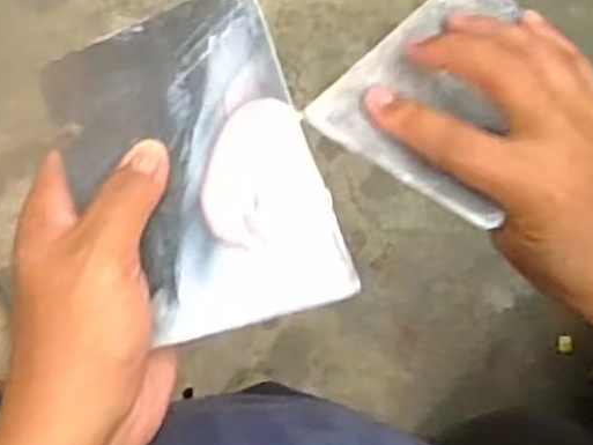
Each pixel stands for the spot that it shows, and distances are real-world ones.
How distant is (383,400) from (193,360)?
0.343 m

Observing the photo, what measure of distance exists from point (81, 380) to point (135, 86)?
0.126m

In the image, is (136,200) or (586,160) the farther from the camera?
(586,160)

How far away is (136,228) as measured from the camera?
33.3 cm

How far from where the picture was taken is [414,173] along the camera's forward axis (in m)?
0.401

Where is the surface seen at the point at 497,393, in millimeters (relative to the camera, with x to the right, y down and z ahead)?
(347, 297, 1584)

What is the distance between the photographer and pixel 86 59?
1.200ft

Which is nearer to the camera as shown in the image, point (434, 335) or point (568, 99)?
point (568, 99)

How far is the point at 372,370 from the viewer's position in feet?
5.141

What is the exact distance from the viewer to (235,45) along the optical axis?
0.368m

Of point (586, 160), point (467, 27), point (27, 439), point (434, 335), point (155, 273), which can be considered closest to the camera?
point (27, 439)

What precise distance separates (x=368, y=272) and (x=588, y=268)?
1134 mm

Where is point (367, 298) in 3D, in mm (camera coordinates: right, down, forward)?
(120, 132, 1552)

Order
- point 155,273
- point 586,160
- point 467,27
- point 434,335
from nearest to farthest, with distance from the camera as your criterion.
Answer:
point 155,273 < point 586,160 < point 467,27 < point 434,335

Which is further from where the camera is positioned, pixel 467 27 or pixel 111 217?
pixel 467 27

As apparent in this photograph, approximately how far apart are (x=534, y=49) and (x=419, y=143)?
7.3 cm

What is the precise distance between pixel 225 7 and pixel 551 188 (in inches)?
6.21

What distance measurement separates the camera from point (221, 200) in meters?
0.346

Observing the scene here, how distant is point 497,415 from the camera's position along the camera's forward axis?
151.1 cm

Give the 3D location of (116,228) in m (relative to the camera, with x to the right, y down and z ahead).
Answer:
(-0.067, 0.002, 0.326)

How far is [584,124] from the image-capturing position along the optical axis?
402 mm

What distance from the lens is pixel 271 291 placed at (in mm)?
342
